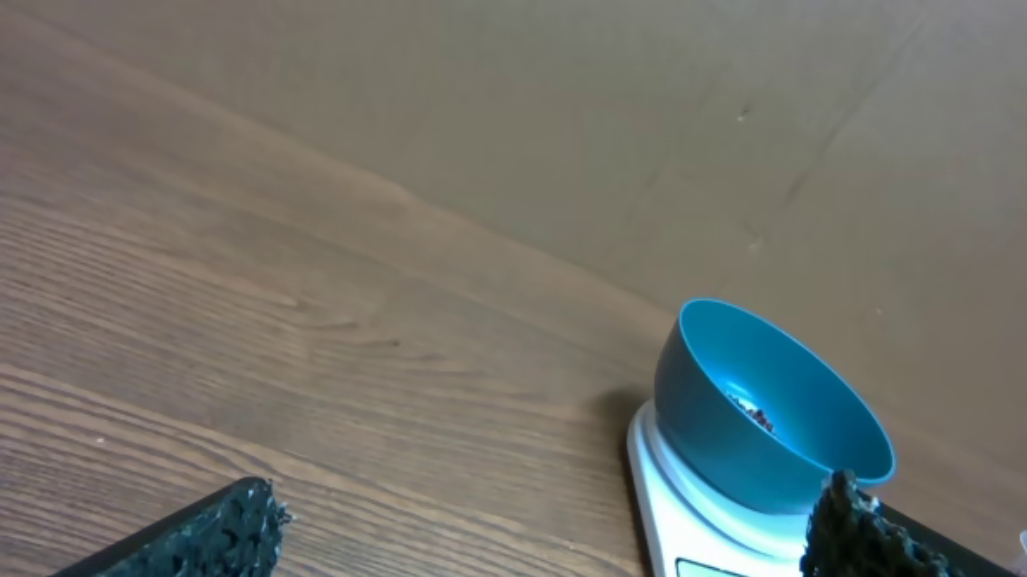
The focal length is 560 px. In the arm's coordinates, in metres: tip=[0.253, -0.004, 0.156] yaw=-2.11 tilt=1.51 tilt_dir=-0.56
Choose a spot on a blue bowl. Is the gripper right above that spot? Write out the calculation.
Blue bowl: pixel (734, 361)
Spot straight below the gripper: below the picture
Error right in the picture: about 0.214 m
Error up in the picture: about 0.311 m
Picture right, in the arm's axes = (cos(yaw), sin(yaw)) = (cos(-2.11), sin(-2.11)) = (-0.513, -0.858)
Picture up, in the arm's axes = (-sin(yaw), cos(yaw)) = (0.858, -0.513)
Move = error right * picture right + error up * picture up = 0.214 * (-0.513, -0.858) + 0.311 * (0.858, -0.513) = (0.157, -0.343) m
Goal = tip + move = (0.253, -0.004) + (0.157, -0.343) = (0.410, -0.347) m
Length of the move = sqrt(0.157^2 + (-0.343)^2) = 0.377 m
Lined up (within 0.02 m)? 0.377 >= 0.02, so no
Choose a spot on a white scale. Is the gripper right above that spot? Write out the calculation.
White scale: pixel (727, 550)
Spot straight below the gripper: below the picture
Error right in the picture: about 0.193 m
Error up in the picture: about 0.158 m
Picture right, in the arm's axes = (cos(yaw), sin(yaw)) = (cos(-2.11), sin(-2.11)) = (-0.513, -0.858)
Picture up, in the arm's axes = (-sin(yaw), cos(yaw)) = (0.858, -0.513)
Move = error right * picture right + error up * picture up = 0.193 * (-0.513, -0.858) + 0.158 * (0.858, -0.513) = (0.037, -0.247) m
Goal = tip + move = (0.253, -0.004) + (0.037, -0.247) = (0.290, -0.251) m
Length of the move = sqrt(0.037^2 + (-0.247)^2) = 0.250 m
Lined up (within 0.02 m)? 0.250 >= 0.02, so no
